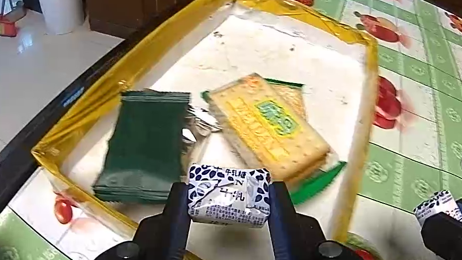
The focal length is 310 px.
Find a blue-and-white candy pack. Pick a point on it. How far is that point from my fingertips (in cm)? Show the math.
Where the fingertips would meet: pixel (227, 191), depth ≈ 13.1 cm
Blue-and-white candy pack: pixel (221, 194), depth ≈ 11.7 cm
Ahead = object depth − fingertip depth = 11.7 − 13.1 = -1.4 cm
Right of the fingertips ≈ -0.2 cm
Down from the fingertips ≈ -0.2 cm
Straight-line distance = √(ahead² + right² + down²) = √((-1.4)² + (-0.2)² + (-0.2)²) = 1.4 cm
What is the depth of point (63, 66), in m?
1.475
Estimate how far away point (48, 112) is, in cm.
24.6
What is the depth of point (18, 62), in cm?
147.9
